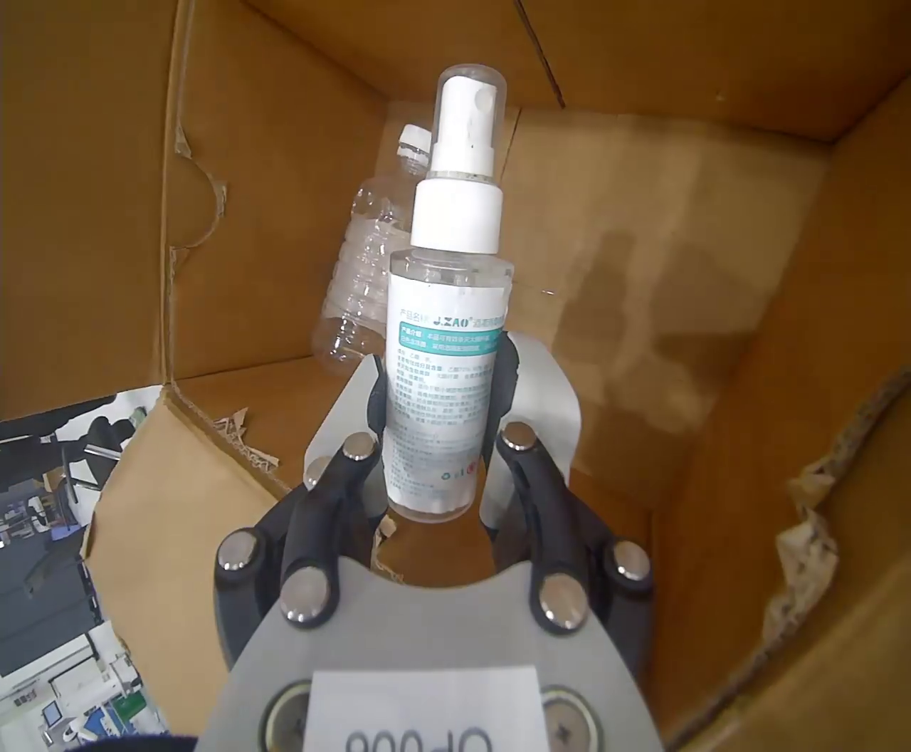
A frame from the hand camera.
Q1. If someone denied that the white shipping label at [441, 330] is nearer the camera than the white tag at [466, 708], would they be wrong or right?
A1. right

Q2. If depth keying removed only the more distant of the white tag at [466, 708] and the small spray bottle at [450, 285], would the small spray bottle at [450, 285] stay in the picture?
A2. no

